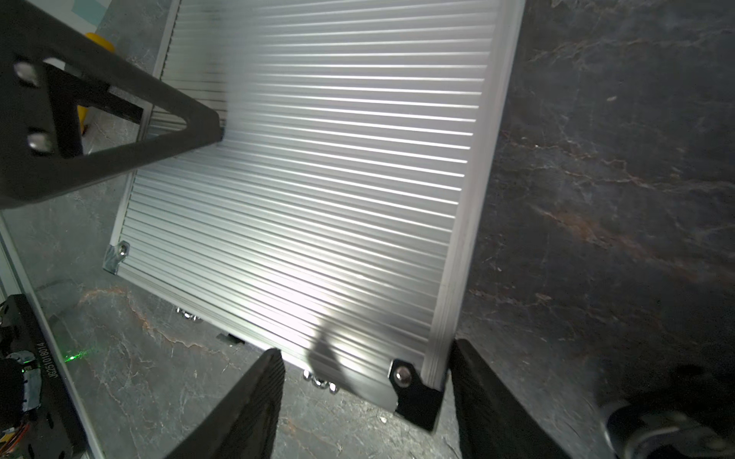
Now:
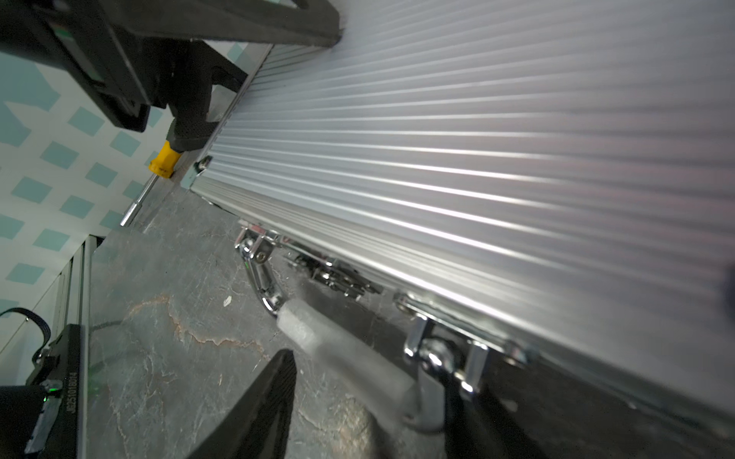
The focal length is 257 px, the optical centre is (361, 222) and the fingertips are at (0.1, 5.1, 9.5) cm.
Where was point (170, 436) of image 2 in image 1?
[161, 406]
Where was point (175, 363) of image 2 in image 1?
[151, 354]
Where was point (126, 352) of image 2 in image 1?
[95, 334]
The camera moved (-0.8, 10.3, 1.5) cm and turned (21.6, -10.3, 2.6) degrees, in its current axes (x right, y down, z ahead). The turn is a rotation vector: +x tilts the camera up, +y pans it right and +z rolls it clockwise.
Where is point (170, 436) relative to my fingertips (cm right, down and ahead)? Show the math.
Same point in image 1: (161, 406)
Lens distortion: small
With the camera's turn undone = (161, 406) rotated by (-21.6, 10.3, -2.6) degrees = (171, 581)
Parallax in y = 581 - 436 = 145 px
Pixels from centre = 581 - 222 = 359 px
Depth = (focal length * move down - pixels from centre * move ahead) / parallax = (257 * 10.3 - 359 * 1.5) / 145 = (2647.1 - 538.5) / 145 = 2108.6 / 145 = 14.5 cm
Right of the camera ≈ -10.8 cm
Down from the camera ≈ 11.3 cm
Offset = (right, down, depth) - fingertips = (-10.8, 11.3, 14.5) - (0.1, 5.1, 9.5) = (-10.9, 6.2, 5.0) cm
Between the fingers? no
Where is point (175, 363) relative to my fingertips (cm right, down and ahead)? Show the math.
Same point in image 1: (151, 354)
Lens distortion: small
With the camera's turn undone = (151, 354) rotated by (-21.6, 10.3, -2.6) degrees = (177, 492)
Parallax in y = 492 - 363 = 129 px
Pixels from centre = 492 - 222 = 270 px
Depth = (focal length * move down - pixels from centre * move ahead) / parallax = (257 * 10.3 - 270 * 1.5) / 129 = (2647.1 - 405) / 129 = 2242.1 / 129 = 17.4 cm
Right of the camera ≈ -12.6 cm
Down from the camera ≈ 8.9 cm
Offset = (right, down, depth) - fingertips = (-12.6, 8.9, 17.4) - (0.1, 5.1, 9.5) = (-12.7, 3.8, 7.9) cm
Between the fingers? no
